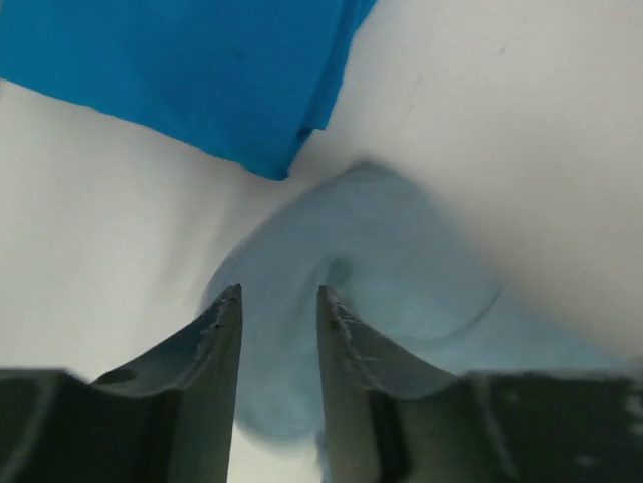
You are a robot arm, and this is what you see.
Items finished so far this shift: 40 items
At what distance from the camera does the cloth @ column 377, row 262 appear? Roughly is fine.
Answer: ~289 mm
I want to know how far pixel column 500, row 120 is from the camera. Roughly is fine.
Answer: ~293 mm
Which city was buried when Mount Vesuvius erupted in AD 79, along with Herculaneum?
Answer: Pompeii was buried along with Herculaneum.
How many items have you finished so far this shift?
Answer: I have finished 40 items so far this shift.
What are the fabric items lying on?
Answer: They are lying on a plain, whitish surface.
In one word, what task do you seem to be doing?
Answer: Folding
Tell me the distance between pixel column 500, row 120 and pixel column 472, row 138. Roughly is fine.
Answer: ~21 mm
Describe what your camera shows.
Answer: Two dark gripper jaws are over a crumpled grey-blue fabric item on a pale surface, with a brighter blue, neatly folded cloth nearby.
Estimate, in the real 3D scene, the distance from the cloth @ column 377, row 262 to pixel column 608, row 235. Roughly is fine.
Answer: ~146 mm
